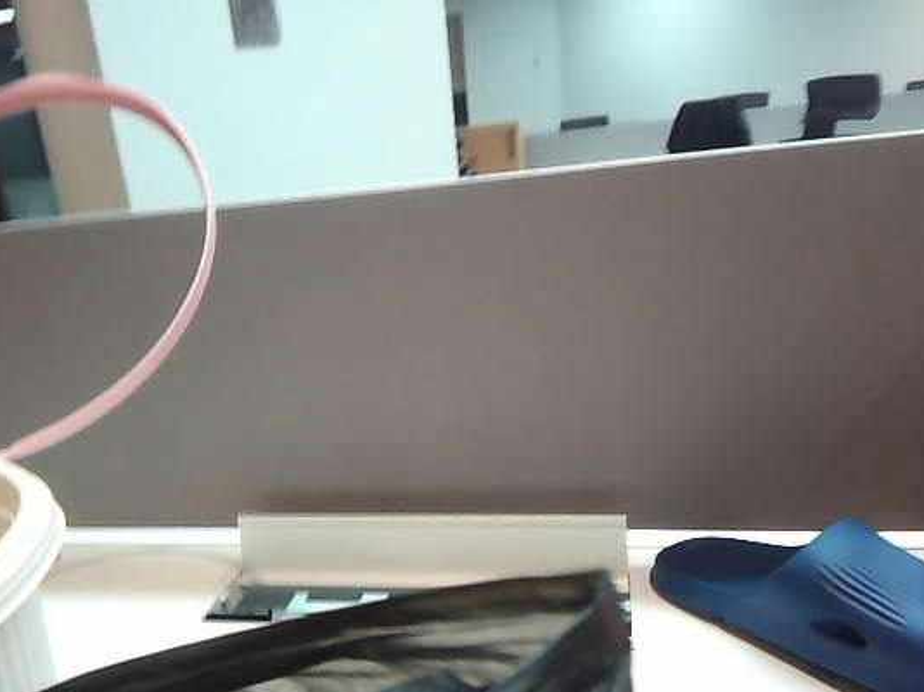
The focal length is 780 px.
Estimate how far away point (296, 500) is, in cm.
79.7
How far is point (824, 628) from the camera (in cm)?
52.9
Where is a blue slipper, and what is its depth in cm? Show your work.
Location: (852, 609)
Endpoints: (795, 661), (863, 527)
Apparent span = sqrt((863 - 795)**2 + (661 - 527)**2) = 150 px
Real span ~ 10.4 cm
Distance from the camera = focal length * real span / apparent span = 780 * 10.4 / 150 = 54.1 cm
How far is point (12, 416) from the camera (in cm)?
83.3
